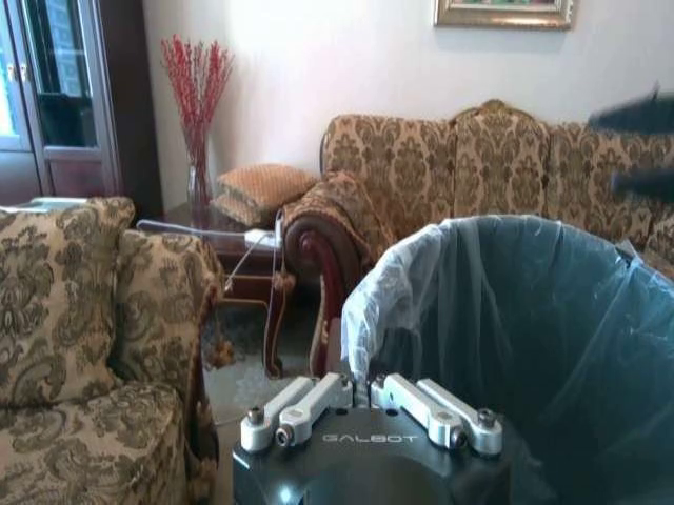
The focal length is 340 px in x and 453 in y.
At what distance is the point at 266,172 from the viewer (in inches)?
78.19

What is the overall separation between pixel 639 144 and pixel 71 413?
2.689m

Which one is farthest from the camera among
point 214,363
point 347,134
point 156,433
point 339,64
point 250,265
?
point 339,64

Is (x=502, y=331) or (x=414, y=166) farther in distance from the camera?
(x=414, y=166)

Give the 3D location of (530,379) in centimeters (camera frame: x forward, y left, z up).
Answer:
(27.9, -15.3, -7.8)

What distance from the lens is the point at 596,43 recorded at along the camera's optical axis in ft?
7.048

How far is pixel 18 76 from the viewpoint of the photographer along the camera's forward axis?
6.153 feet

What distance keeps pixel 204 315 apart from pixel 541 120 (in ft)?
7.397

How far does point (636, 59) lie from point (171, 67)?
2864mm

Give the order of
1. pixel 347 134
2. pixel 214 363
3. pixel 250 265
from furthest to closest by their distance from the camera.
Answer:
1. pixel 347 134
2. pixel 250 265
3. pixel 214 363

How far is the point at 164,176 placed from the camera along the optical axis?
2397mm

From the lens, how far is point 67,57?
1.900 meters

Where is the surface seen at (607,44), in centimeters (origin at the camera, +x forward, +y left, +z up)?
(214.6, -165.2, 97.1)

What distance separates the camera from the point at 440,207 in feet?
6.618

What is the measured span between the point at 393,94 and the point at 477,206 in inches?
31.46

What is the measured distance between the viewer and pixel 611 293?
0.246 metres

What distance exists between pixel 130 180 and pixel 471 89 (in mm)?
2183

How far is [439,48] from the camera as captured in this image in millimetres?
2185

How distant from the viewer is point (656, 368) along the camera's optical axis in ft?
0.757

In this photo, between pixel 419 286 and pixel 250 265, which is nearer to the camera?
pixel 419 286

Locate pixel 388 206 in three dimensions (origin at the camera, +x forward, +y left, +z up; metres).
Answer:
(2.011, -0.263, 0.200)

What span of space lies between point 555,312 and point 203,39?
2479mm
